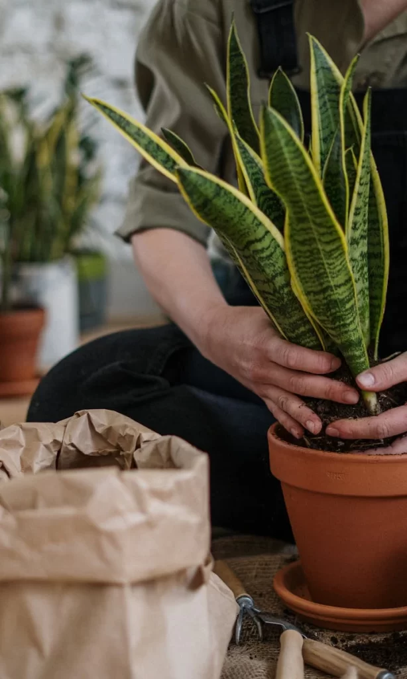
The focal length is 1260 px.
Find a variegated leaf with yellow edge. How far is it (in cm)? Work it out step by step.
Pixel: (313, 241)
Opposite edges: (268, 109), (370, 402)
Size in the image = √((370 - 268)² + (402 - 109)²) = 310 px
Physical size ≈ 30.7 cm
Distance from the camera = focal length · physical size / size in the image = 1260 · 30.7 / 310 = 124.8 cm
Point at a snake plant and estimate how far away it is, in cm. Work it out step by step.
Pixel: (294, 203)
Opposite edges: (232, 27), (376, 410)
Size in the image = √((376 - 232)² + (410 - 27)²) = 409 px
Physical size ≈ 42.5 cm
Distance from the camera = focal length · physical size / size in the image = 1260 · 42.5 / 409 = 130.9 cm
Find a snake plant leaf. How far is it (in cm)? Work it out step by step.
Pixel: (376, 219)
Opposite edges: (321, 48), (376, 358)
Size in the image = √((376 - 321)² + (358 - 48)²) = 315 px
Physical size ≈ 34.8 cm
Distance from the camera = focal length · physical size / size in the image = 1260 · 34.8 / 315 = 139.2 cm
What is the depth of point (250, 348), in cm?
144.1
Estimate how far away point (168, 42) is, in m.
1.796
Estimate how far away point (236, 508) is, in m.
1.698
